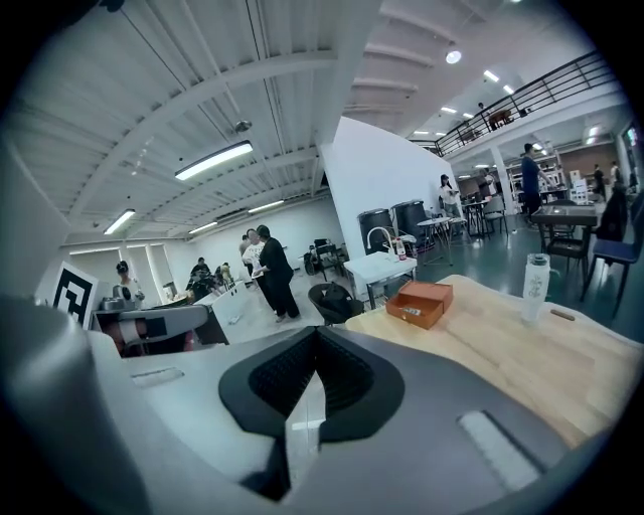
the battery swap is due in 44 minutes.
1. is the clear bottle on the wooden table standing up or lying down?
standing upright
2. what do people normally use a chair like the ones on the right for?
it's used for sitting on.
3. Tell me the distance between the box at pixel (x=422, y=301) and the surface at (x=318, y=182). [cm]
416 cm.
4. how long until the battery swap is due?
it's due in 44 minutes.
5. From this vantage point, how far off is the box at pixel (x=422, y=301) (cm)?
62 cm.
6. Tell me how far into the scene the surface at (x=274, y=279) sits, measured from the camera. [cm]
212 cm.
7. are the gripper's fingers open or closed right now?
closed, tips touching
